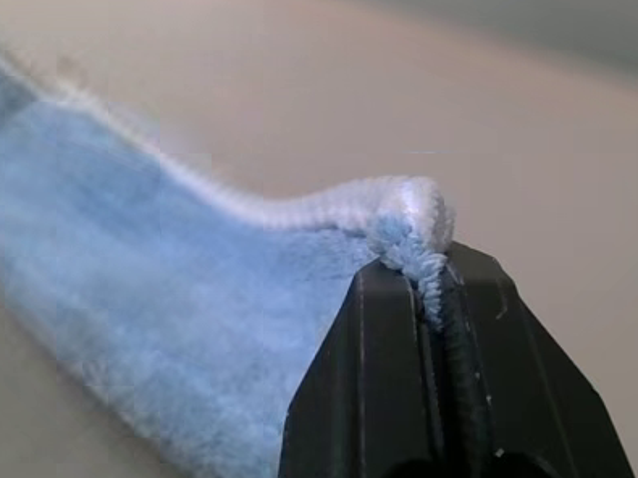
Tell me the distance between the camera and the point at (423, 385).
6.5 cm from the camera.
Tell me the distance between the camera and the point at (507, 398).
6.2 cm from the camera.
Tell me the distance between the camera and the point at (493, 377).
6.4 cm from the camera.
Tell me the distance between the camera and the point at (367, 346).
6.7 cm from the camera.
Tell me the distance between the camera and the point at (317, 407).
6.6 cm from the camera.
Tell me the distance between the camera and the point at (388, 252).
8.7 cm from the camera.
